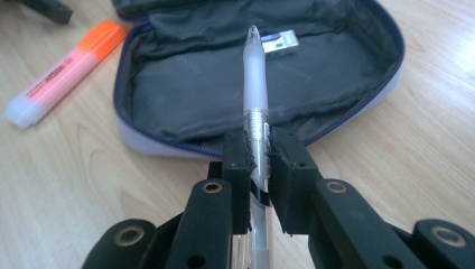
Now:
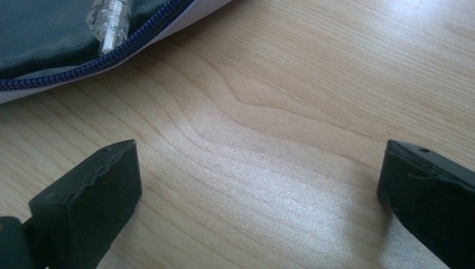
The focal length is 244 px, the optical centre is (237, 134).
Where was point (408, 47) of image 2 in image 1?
out of view
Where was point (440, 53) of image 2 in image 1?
out of view
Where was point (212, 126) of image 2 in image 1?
hidden
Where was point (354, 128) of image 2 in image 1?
hidden
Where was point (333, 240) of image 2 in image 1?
out of view
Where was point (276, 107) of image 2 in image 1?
[371, 203]
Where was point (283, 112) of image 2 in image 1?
[376, 208]
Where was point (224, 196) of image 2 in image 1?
hidden
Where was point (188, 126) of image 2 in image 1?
hidden
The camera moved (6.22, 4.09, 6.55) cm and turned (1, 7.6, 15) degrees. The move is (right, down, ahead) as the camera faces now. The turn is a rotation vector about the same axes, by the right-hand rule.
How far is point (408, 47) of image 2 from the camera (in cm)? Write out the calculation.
Same point in image 1: out of view, so can't triangulate
Estimated depth ≈ 13.1 cm
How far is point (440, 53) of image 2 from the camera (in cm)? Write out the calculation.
Same point in image 1: out of view, so can't triangulate
Estimated depth ≈ 12.9 cm
